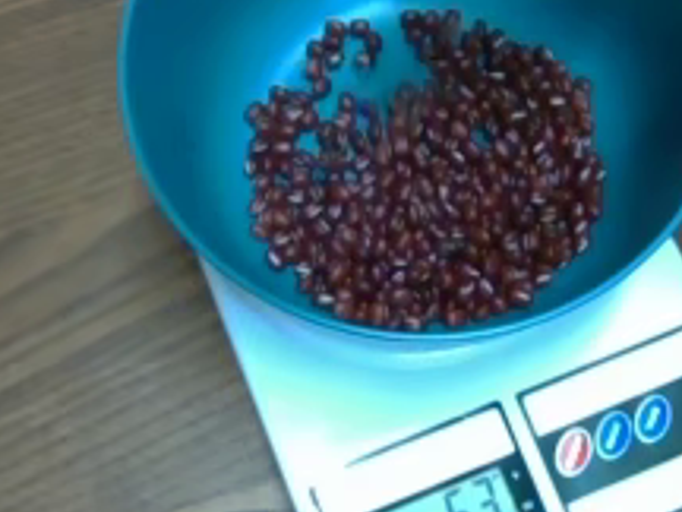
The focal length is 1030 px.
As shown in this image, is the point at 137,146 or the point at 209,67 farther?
the point at 209,67

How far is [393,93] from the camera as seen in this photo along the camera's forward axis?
347 millimetres

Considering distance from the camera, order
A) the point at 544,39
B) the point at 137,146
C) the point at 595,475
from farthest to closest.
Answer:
the point at 544,39, the point at 595,475, the point at 137,146

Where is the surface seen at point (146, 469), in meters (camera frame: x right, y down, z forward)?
(-0.066, 0.073, 0.349)

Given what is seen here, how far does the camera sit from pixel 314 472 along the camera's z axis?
327 mm

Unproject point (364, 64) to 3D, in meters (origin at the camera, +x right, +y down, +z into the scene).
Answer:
(0.008, -0.064, 0.352)

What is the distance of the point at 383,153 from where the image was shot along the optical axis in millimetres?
336

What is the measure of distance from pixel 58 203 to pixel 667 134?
0.218 m

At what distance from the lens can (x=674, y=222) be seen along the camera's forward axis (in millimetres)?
265

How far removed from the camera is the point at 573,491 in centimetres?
32.5

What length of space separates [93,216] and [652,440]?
8.41 inches

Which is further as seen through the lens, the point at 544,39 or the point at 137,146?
the point at 544,39

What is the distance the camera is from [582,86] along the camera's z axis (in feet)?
1.125

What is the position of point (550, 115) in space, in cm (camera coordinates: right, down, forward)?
(6.9, -4.6, 33.9)

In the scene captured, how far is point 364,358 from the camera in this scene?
0.336 meters

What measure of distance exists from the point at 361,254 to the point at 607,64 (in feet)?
0.340

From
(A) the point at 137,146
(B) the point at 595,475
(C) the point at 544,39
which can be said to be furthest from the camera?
(C) the point at 544,39

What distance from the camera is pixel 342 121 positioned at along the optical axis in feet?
1.126

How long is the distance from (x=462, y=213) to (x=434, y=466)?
0.081 metres

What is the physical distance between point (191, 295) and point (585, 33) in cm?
16.3

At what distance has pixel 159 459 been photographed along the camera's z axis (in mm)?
350

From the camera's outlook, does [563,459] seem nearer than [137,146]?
No

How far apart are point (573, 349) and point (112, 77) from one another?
204 millimetres
